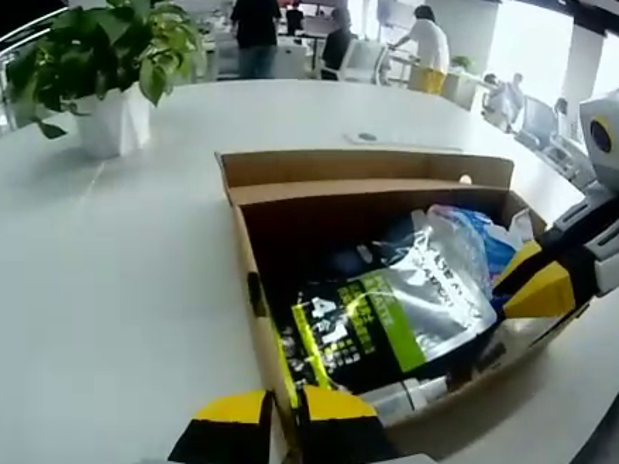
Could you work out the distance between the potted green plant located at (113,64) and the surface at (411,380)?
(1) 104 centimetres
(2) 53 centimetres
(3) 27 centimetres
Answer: 2
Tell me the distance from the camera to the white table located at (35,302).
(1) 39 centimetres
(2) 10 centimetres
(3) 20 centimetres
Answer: 3
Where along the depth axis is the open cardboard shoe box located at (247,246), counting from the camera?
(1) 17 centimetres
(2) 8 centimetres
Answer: 1
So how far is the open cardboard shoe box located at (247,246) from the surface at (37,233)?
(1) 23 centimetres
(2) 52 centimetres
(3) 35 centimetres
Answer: 3
